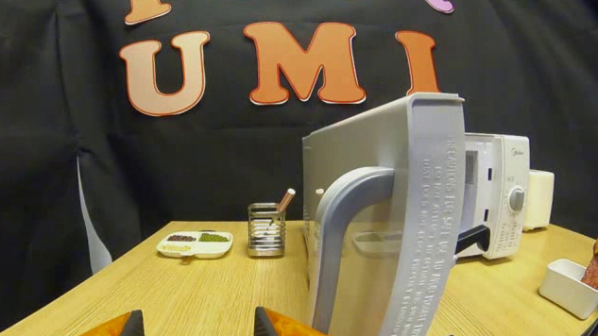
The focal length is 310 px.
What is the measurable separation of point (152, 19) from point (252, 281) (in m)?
0.993

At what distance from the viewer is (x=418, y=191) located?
0.373ft

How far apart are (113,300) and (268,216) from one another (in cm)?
35.1

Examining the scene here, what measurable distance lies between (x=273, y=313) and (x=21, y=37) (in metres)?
1.095

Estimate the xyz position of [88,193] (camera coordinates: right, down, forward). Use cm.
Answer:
(-73.7, 9.7, 87.6)

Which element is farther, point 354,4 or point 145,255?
point 354,4

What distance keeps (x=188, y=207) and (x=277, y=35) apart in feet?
2.388

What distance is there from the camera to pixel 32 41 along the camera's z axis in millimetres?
625

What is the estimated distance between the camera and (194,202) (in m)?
0.965

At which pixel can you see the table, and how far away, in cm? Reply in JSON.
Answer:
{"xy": [191, 314], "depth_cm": 33.6}

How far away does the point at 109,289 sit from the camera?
0.367m

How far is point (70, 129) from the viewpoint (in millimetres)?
805

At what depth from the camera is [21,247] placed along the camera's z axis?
20.74 inches

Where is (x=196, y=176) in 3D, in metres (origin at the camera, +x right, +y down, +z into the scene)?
(-0.332, 0.029, 0.946)

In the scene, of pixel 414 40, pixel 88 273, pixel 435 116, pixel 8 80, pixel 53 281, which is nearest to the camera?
pixel 435 116

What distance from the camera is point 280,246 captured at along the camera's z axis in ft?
1.984

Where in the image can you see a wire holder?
(264, 230)

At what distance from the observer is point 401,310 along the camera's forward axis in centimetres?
11.9

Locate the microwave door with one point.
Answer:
(383, 224)

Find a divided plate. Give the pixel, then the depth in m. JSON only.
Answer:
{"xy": [196, 243], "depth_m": 0.617}

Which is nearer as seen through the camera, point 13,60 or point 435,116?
point 435,116
